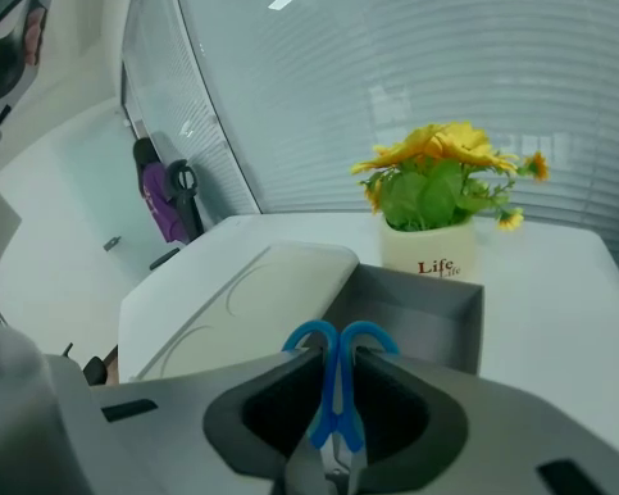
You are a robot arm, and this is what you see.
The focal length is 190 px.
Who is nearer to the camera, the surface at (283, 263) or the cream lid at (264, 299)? the cream lid at (264, 299)
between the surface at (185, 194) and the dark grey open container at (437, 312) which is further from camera the surface at (185, 194)
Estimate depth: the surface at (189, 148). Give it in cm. 81.6cm
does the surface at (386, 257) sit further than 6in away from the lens yes
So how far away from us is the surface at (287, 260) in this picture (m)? 0.219m
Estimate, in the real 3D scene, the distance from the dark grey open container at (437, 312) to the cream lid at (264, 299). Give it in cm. 16.9cm
